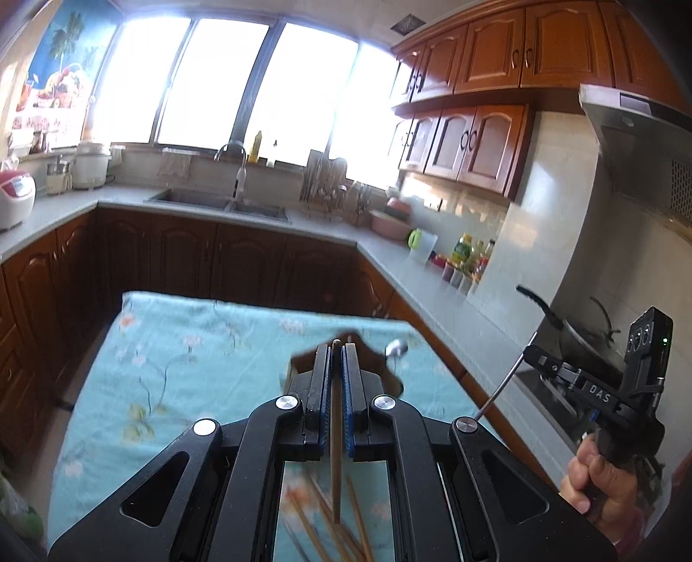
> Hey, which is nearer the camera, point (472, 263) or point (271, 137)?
point (472, 263)
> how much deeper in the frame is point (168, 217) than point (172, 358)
roughly 0.7 m
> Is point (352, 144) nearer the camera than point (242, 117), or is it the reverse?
point (242, 117)
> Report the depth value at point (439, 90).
roughly 1.0 m
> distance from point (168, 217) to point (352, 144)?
roughly 1.4 m
